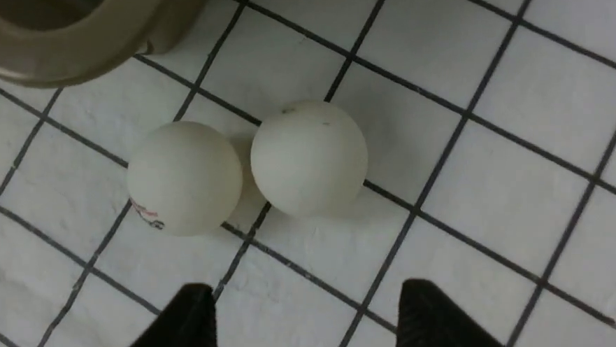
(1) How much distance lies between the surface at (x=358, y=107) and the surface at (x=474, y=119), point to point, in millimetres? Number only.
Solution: 42
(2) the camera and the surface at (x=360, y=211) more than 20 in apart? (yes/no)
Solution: no
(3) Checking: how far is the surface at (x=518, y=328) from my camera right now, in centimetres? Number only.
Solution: 22.1
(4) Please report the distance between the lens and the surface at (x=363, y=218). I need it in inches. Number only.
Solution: 9.2
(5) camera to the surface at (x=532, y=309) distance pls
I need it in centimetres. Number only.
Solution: 22.2
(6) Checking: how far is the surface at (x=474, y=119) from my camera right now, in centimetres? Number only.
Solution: 23.5
